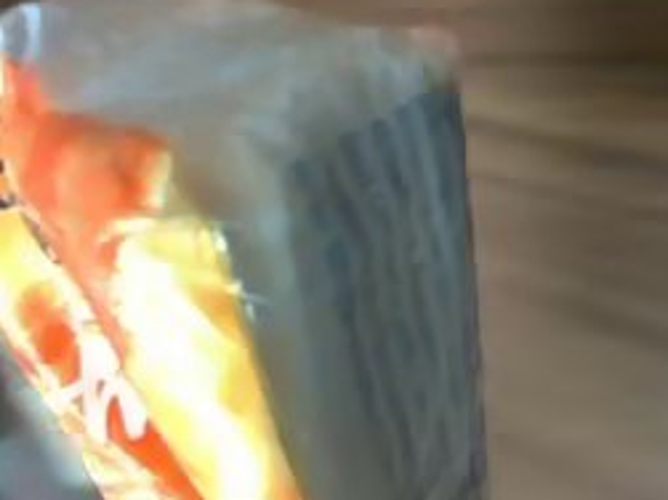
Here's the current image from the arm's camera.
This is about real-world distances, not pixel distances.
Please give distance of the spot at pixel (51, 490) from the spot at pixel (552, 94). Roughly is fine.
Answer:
about 458mm
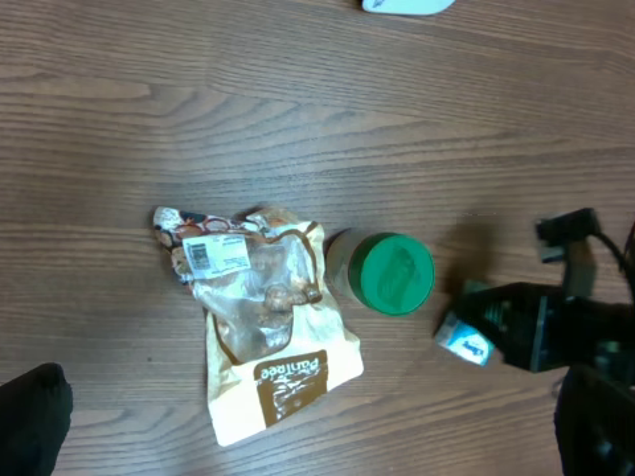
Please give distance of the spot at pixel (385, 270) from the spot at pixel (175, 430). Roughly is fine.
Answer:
about 242mm
